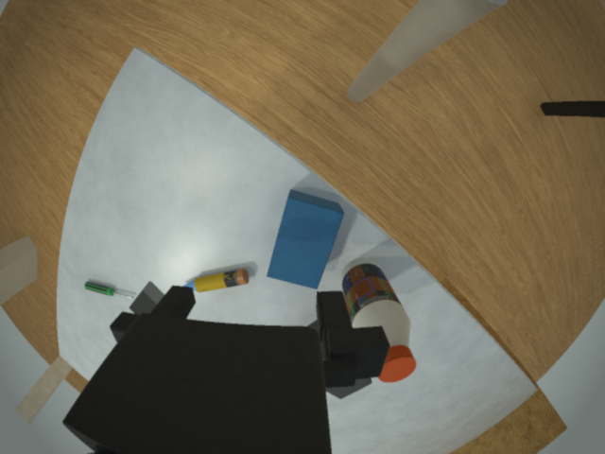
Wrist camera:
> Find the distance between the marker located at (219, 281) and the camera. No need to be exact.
Approximately 27 cm
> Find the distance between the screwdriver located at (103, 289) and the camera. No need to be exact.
Approximately 29 cm
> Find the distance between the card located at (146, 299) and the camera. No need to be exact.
Approximately 30 cm
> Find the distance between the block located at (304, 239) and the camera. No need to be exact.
Approximately 23 cm
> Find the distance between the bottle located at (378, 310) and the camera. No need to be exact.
Approximately 18 cm
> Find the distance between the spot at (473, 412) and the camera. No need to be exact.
Approximately 43 cm
